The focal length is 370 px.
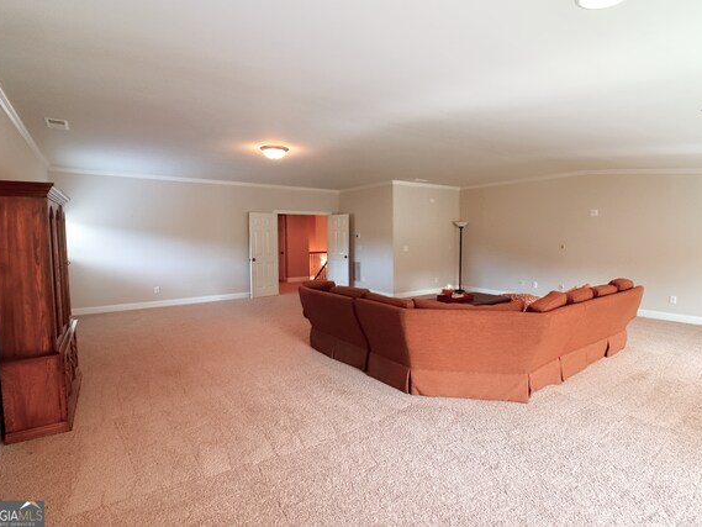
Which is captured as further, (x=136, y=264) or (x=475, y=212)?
(x=475, y=212)

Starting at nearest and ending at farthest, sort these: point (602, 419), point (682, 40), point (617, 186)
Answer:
point (682, 40), point (602, 419), point (617, 186)

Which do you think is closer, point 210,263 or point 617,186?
point 617,186

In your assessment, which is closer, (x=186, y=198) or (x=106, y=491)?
(x=106, y=491)

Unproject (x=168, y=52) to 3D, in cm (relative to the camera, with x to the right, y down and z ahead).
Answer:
(-112, -130, 232)

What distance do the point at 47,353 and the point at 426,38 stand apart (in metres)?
3.28

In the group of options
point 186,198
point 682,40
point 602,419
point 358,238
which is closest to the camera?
point 682,40

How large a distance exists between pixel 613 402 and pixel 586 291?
1046 millimetres

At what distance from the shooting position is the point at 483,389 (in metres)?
3.13

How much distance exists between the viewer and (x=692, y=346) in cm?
452

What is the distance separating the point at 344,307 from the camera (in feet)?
12.1

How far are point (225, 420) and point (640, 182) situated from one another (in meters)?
6.99

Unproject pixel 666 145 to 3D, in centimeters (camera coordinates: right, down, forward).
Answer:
(371, -139, 426)

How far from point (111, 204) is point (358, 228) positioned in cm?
489

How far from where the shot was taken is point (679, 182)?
563 cm

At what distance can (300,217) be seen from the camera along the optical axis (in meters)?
11.4

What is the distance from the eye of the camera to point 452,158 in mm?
5502

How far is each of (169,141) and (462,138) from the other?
3.46m

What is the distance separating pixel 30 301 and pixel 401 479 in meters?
2.77

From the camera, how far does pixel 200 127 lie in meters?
3.92

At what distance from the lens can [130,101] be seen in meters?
3.18

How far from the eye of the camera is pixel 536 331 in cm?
291

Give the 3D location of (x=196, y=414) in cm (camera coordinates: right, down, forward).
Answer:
(-122, 120, 298)
